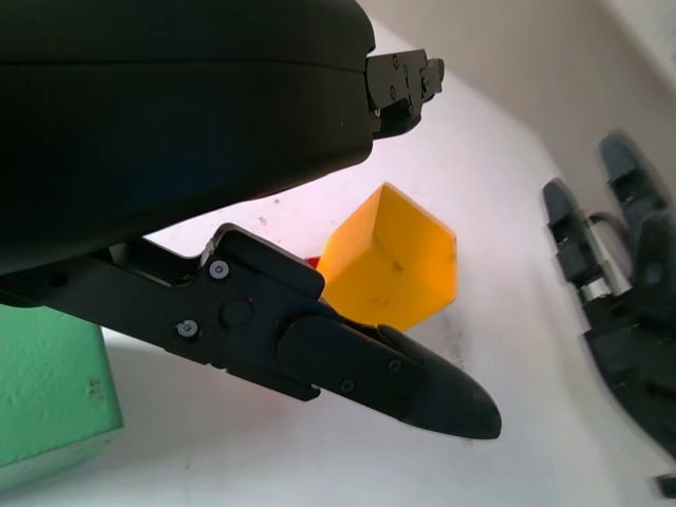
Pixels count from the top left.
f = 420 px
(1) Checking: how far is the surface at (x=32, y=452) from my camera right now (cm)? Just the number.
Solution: 10
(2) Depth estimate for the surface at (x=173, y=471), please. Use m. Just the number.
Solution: 0.17
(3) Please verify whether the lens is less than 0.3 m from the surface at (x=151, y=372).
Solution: yes
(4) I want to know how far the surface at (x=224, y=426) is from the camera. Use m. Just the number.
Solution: 0.19
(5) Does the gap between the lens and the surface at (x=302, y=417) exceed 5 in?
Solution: yes
